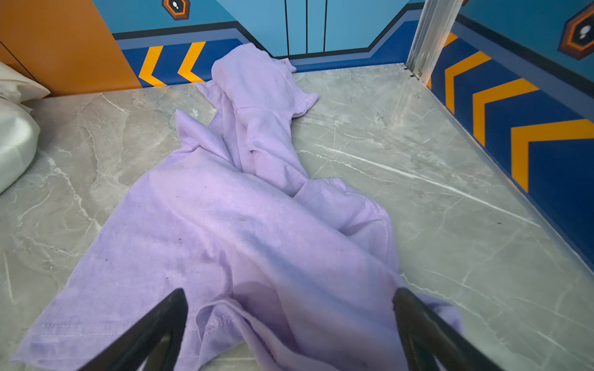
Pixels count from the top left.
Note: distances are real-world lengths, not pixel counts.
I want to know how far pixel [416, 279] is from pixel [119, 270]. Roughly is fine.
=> About 26 centimetres.
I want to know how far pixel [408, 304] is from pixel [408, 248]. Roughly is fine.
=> About 12 centimetres.
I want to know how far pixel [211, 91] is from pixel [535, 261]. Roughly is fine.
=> About 45 centimetres.
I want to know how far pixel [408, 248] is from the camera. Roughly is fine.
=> Depth: 19 centimetres.
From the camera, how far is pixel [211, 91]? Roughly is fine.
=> 38 centimetres or so.
